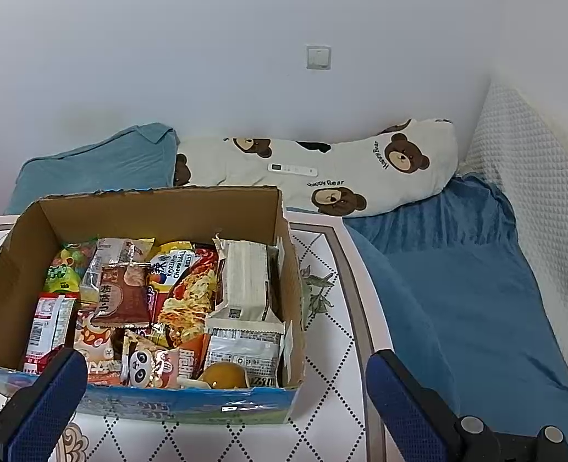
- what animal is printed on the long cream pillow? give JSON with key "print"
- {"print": "brown bears"}
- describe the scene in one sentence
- An open cardboard box of packaged snacks sits on a patterned surface between two dark gripper fingers, with cushions and blue fabric behind it against a pale wall.
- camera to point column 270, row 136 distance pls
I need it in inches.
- 53 inches
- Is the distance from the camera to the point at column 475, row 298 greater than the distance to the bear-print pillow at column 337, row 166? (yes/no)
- no
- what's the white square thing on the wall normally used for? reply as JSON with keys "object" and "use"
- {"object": "wall switch", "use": "turning lights on and off"}
